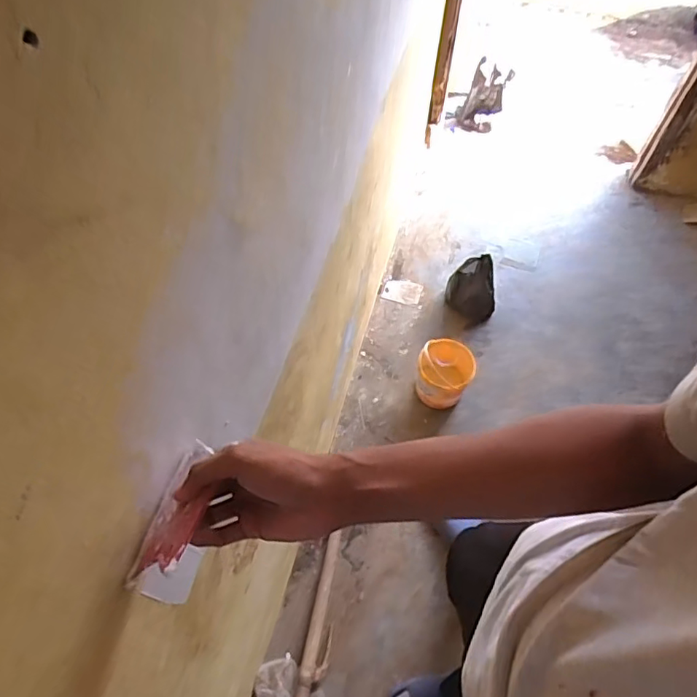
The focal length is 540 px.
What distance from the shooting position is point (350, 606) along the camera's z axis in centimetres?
132.3

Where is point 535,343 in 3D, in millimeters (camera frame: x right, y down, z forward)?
(586, -17, 1705)

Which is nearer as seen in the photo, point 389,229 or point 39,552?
point 39,552

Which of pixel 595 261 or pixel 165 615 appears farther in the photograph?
pixel 595 261

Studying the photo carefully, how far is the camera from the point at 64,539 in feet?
1.102

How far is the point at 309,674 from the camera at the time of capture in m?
1.242

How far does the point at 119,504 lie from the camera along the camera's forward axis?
1.289 ft

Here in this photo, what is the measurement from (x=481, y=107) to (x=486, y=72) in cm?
12.3

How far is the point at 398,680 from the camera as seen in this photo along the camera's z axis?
1.248 m

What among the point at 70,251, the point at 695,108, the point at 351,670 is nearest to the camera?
the point at 70,251

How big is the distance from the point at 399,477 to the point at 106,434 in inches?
8.03

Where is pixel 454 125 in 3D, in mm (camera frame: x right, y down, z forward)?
(422, -886, 2163)

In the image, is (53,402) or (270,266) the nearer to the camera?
(53,402)

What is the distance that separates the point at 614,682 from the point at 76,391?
34.8cm

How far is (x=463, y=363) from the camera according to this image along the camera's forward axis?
5.080 ft

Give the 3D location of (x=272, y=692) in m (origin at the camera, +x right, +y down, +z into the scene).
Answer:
(-0.172, 0.780, 1.231)

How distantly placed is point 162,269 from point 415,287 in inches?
57.58

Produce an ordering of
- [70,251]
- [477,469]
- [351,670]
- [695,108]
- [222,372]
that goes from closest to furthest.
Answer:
1. [70,251]
2. [477,469]
3. [222,372]
4. [351,670]
5. [695,108]

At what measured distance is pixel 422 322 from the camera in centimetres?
168.8

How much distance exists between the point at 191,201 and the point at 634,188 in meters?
2.054

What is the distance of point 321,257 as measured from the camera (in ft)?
2.733

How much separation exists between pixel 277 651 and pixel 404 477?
1.097 m

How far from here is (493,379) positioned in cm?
166.1
